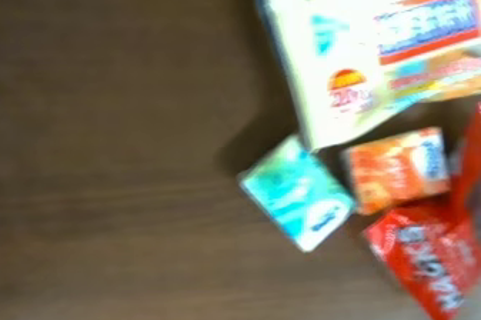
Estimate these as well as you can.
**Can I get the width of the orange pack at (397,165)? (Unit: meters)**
around 0.049 metres

